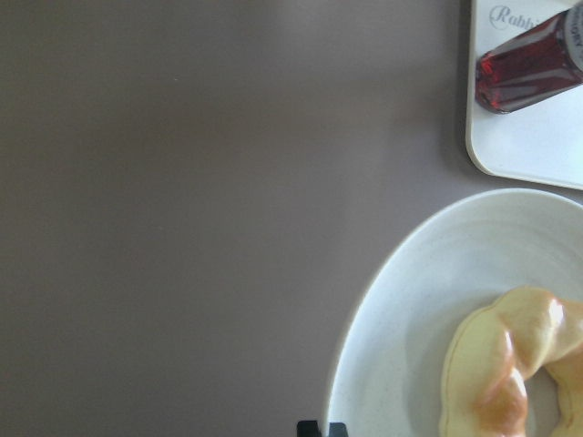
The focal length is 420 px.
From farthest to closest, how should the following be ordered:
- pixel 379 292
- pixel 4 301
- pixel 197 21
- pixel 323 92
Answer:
pixel 323 92 → pixel 197 21 → pixel 4 301 → pixel 379 292

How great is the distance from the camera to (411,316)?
193 millimetres

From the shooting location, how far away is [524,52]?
1.213 feet

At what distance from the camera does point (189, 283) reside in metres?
0.309

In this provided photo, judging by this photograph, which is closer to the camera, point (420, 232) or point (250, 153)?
point (420, 232)

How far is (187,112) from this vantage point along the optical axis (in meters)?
0.315

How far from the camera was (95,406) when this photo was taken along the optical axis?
0.927 ft

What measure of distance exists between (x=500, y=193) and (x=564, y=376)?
9.8 cm

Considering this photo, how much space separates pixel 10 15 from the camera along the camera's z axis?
27.6 cm

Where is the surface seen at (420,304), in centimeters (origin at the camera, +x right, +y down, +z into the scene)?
(5.9, 3.8, 19.3)

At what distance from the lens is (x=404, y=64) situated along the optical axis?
38.5 cm

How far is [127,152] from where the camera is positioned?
0.299 meters

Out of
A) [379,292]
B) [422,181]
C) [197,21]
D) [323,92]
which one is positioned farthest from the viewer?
[422,181]

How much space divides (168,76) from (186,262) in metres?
0.137

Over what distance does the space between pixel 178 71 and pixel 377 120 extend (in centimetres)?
17.1

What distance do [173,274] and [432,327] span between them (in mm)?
185

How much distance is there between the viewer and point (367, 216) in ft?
1.189

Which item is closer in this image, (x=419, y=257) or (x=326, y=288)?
(x=419, y=257)

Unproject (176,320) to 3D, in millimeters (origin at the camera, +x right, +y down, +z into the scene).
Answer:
(-83, 72, 304)

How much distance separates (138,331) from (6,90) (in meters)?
0.181

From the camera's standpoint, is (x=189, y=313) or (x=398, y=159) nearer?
(x=189, y=313)

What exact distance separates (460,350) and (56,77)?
29.8 cm

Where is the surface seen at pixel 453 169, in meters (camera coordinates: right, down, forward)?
(0.151, -0.048, 0.397)
